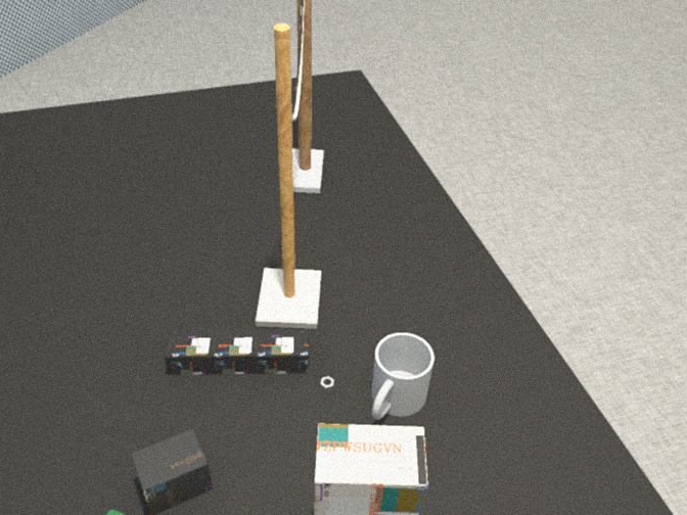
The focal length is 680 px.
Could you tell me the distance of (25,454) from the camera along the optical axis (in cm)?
81.5

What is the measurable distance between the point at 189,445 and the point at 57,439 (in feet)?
0.60

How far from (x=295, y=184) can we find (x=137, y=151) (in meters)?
0.31

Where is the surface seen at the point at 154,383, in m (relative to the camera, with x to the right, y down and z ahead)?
(-0.244, 0.163, 0.894)

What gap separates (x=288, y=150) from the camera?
820 millimetres

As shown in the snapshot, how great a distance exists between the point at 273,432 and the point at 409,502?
0.26 meters

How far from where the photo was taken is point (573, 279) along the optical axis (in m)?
2.26

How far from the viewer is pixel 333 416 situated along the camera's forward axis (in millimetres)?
865

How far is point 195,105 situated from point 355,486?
0.98 metres

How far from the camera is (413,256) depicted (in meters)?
1.09

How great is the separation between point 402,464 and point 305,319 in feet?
1.22

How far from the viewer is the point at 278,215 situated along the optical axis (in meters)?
1.15

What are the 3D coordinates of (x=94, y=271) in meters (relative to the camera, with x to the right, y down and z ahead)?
(-0.373, 0.021, 1.040)

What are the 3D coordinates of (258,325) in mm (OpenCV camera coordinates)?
(-120, 96, 967)

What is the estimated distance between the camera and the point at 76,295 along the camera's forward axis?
100.2cm

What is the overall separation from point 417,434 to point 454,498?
0.19m

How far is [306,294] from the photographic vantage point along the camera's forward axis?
998 mm

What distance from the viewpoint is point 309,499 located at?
2.570 ft
